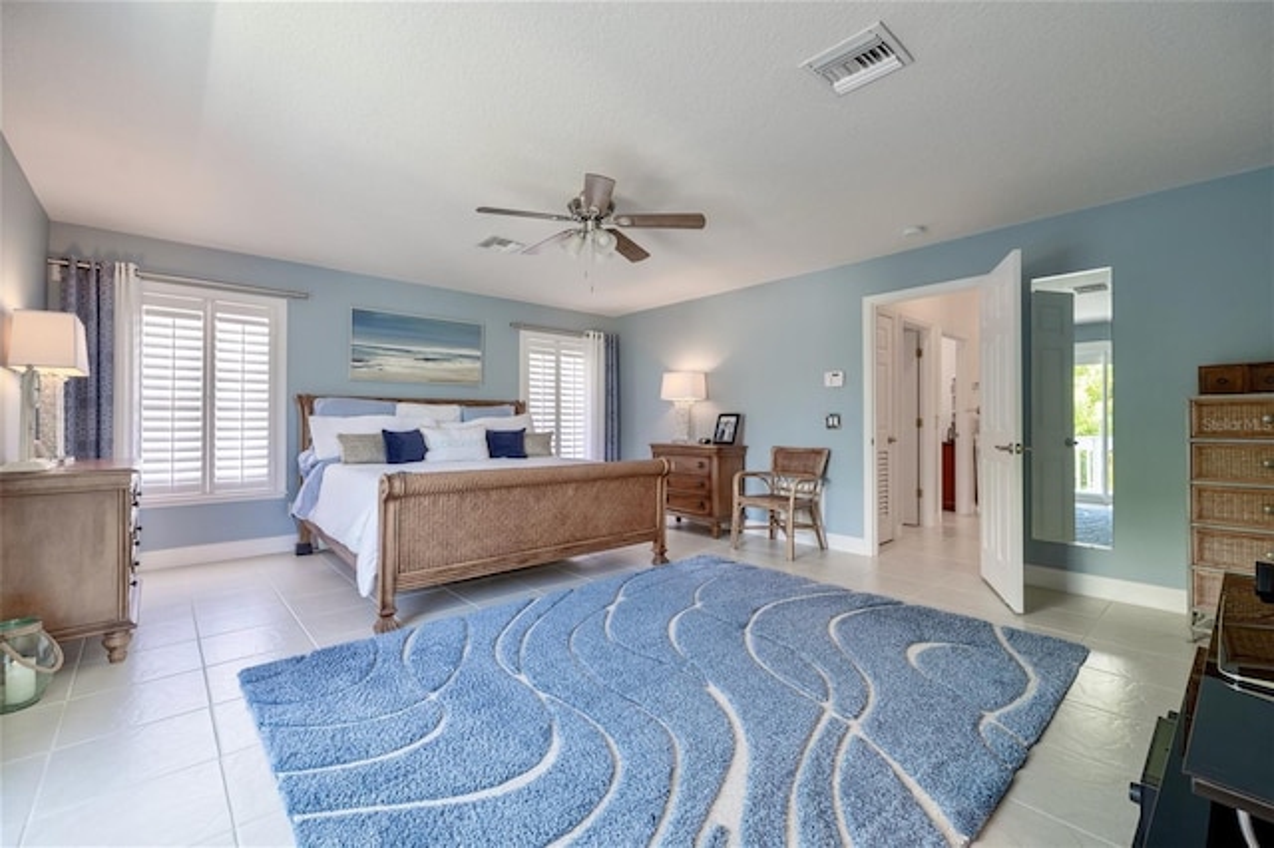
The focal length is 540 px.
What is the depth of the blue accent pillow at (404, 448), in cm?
424.2
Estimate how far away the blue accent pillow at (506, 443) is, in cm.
482.8
